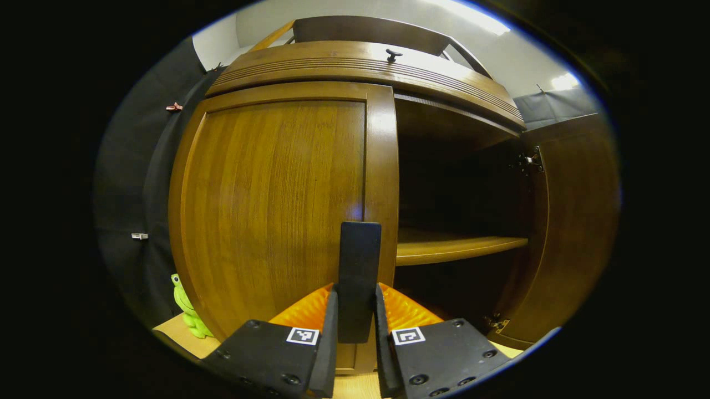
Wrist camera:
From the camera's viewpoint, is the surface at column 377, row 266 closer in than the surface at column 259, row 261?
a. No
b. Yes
b
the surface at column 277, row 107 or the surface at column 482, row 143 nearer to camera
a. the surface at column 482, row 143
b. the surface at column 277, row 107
b
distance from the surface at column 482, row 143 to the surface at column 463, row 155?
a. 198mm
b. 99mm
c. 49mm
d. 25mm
b
